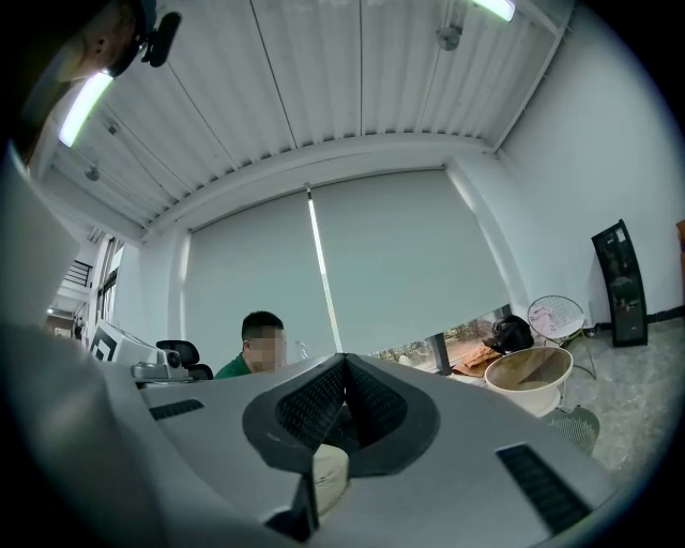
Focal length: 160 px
- Give me the depth of pixel (311, 180).
- approximately 1.7 m
- Is the distance from the camera to pixel (446, 215) smaller than the distance from the camera to pixel (337, 344)?
- no
- Which is farther out, pixel (245, 366) or pixel (239, 347)?
- pixel (239, 347)
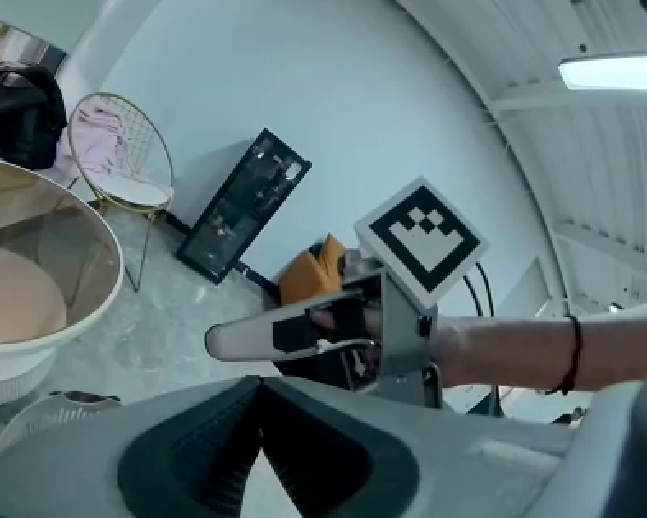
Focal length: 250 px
- Give me the depth of pixel (411, 96).
- approximately 2.0 m
- Is the distance from the camera to pixel (125, 91) smaller than the distance from the camera to pixel (352, 132)?
- yes
- Which is farther out, pixel (183, 356) or pixel (71, 252)?
- pixel (183, 356)
